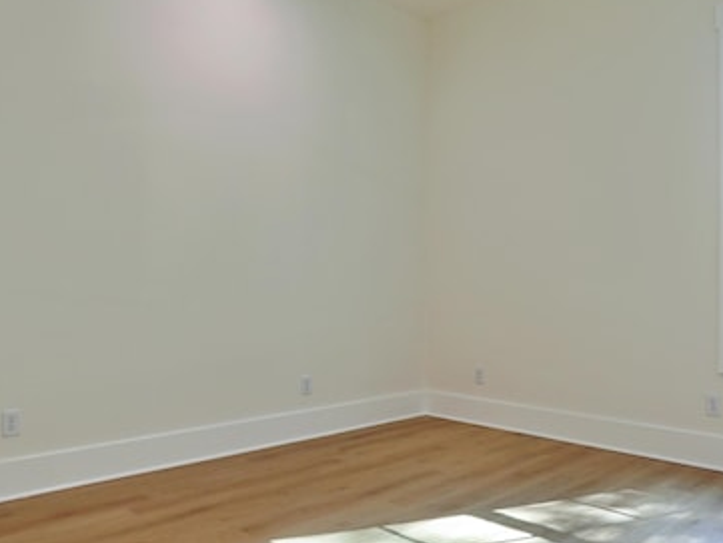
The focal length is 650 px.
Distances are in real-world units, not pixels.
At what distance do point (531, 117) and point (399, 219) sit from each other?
47.9 inches

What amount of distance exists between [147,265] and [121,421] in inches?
32.0

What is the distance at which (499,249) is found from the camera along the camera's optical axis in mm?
4535

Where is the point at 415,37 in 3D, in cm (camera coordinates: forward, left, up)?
(496, -43, 182)

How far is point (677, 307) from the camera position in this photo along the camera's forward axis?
3.61m

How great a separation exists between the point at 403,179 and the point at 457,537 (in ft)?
9.49

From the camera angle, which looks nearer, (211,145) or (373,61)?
(211,145)

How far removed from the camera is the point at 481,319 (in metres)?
4.65

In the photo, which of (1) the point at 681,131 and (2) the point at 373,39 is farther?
(2) the point at 373,39

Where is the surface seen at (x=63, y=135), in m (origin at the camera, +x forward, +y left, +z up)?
(3.29, 1.45, 0.67)

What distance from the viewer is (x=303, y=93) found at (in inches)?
167

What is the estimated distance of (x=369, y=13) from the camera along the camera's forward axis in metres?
4.62

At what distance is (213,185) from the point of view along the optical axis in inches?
151

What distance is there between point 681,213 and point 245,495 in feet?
9.08

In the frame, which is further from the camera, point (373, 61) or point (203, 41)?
point (373, 61)

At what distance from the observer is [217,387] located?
12.6 feet

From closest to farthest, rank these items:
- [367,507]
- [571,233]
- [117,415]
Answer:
[367,507] < [117,415] < [571,233]

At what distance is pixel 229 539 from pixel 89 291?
149 cm

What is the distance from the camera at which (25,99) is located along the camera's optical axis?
317cm

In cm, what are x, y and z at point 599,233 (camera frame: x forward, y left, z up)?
(397, -149, 24)

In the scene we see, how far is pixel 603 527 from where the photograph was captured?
2.64 meters

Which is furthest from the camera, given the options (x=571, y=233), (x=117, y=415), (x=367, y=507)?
(x=571, y=233)

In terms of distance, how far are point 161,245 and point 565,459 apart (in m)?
2.53
